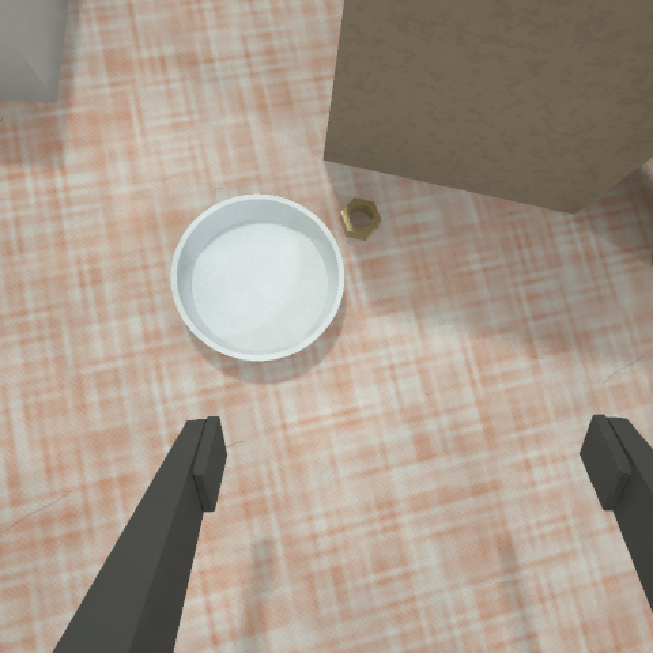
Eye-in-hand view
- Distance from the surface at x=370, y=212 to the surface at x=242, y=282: 5cm
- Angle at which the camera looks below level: 79 degrees
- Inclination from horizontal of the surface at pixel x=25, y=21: 90 degrees
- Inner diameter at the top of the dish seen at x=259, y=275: 5cm
